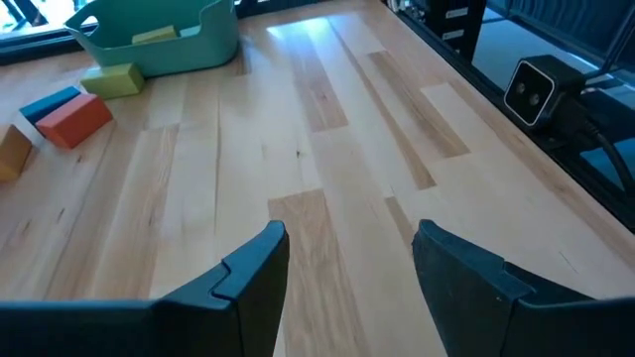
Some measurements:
**Starting from the centre of the picture, which direction leads away from the orange block at x=80, y=117, right or left?**
right

**If the image were rotated a full 360 degrees, which side would the orange block at x=80, y=117 be on, right or left?**
left

